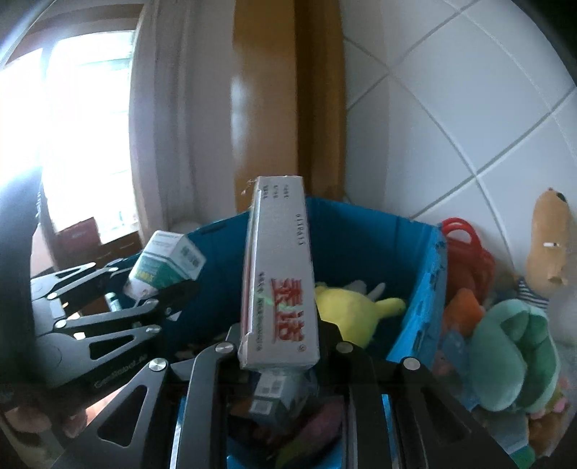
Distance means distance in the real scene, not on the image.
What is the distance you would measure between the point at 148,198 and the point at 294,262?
1.18m

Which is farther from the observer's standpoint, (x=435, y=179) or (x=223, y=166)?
(x=223, y=166)

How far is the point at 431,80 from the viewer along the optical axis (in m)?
0.41

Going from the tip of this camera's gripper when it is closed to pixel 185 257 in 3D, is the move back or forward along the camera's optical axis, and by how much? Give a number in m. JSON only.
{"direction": "forward", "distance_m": 0.022}

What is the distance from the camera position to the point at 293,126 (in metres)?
0.60

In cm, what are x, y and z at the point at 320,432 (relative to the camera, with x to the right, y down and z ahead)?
(4.6, 23.2, 20.1)

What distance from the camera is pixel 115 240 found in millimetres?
1038

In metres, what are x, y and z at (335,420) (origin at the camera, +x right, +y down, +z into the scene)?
(0.068, 0.233, 0.221)

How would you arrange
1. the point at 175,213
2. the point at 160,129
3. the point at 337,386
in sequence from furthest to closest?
the point at 175,213 > the point at 160,129 > the point at 337,386

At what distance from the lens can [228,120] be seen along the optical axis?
96.4cm

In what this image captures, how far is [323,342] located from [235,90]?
87.4 centimetres

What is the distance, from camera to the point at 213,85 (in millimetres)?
922

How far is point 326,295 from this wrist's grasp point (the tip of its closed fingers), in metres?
0.24

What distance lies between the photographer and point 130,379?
0.07m

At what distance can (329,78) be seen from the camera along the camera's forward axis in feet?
1.69

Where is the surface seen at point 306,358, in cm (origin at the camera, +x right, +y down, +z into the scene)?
(0.7, 3.7, 6.6)

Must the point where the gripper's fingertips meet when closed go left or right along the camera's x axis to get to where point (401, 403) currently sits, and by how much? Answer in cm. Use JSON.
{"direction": "right", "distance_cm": 3.7}

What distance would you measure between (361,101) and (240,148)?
1.510ft

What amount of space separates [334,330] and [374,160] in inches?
26.65

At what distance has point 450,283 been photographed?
0.45 meters

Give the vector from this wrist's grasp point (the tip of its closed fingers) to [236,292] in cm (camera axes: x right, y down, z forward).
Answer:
(-10.7, 6.8, 35.1)

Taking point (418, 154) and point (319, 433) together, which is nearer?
point (319, 433)

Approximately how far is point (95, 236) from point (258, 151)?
42.81 inches

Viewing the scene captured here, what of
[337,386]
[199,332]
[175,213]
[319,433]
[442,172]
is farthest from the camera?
[175,213]

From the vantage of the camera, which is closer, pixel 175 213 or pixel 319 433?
pixel 319 433

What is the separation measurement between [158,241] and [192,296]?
50 mm

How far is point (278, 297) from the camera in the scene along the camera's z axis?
76 mm
